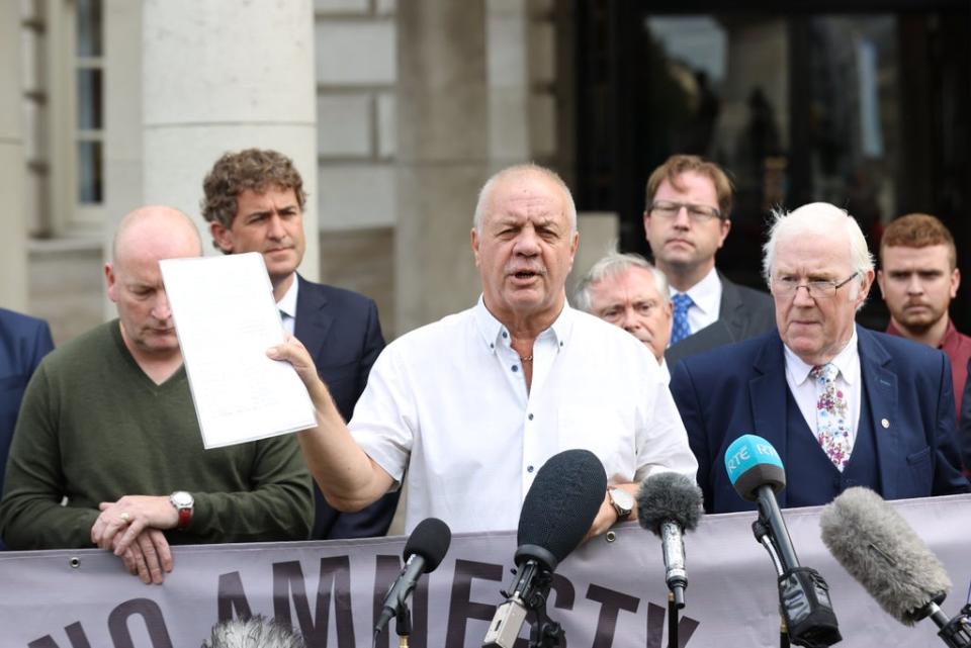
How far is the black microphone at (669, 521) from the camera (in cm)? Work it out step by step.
Opposite edges: (693, 480), (670, 594)
True span parallel to the image plane ≈ 27.4 cm
Span in pixels = sqrt((693 - 670)^2 + (594 - 480)^2) = 116 px
Focal length ≈ 1710 px
Distance = focal length * true span / span in pixels = 1710 * 27.4 / 116 = 403.9 cm
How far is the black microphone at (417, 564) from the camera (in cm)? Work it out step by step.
Opposite edges: (429, 518), (375, 647)
True span parallel to the image plane ≈ 31.0 cm
Span in pixels = sqrt((429 - 375)^2 + (647 - 518)^2) = 140 px
Distance = focal length * true span / span in pixels = 1710 * 31.0 / 140 = 378.6 cm
